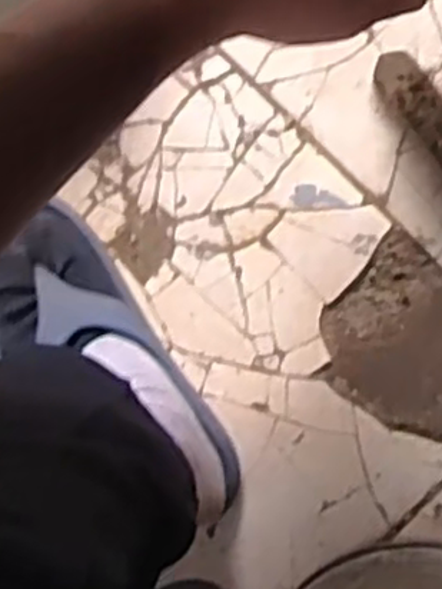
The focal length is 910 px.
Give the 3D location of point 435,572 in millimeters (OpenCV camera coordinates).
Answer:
(139, 178, 621)

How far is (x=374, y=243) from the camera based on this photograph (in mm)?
640

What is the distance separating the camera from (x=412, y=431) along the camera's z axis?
65.8 cm

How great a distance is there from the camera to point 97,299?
2.010 feet

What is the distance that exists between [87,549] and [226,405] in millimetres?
353

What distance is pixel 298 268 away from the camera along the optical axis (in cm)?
64.4

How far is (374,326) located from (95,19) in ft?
1.413

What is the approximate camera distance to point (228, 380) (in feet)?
2.145

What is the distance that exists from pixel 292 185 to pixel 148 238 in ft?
0.359

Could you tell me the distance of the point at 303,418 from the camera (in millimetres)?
653

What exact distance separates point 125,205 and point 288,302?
13.5cm

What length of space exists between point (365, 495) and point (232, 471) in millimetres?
97

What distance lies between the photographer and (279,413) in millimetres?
654

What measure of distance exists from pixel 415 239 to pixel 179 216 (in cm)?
16.7

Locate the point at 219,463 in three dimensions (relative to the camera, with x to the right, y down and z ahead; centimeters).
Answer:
(-0.1, 10.8, 60.9)

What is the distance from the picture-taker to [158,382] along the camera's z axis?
1.893ft

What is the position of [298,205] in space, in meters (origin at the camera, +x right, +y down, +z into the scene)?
(0.055, -0.064, 0.639)

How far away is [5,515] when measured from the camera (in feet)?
0.952
